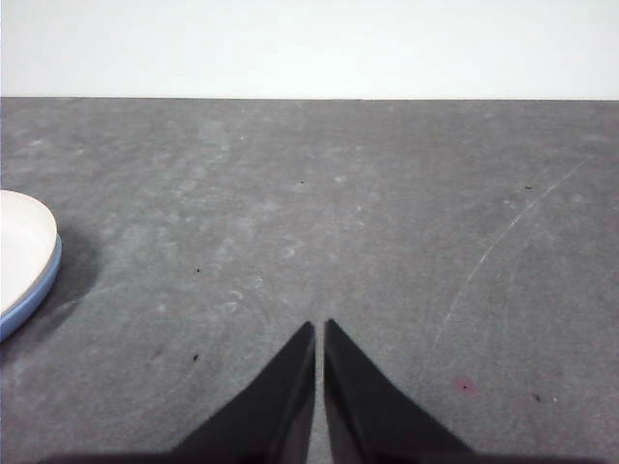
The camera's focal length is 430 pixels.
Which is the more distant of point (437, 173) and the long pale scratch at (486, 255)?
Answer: Point (437, 173)
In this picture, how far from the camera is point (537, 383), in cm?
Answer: 24.7 centimetres
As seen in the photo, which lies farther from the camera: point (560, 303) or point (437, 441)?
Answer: Point (560, 303)
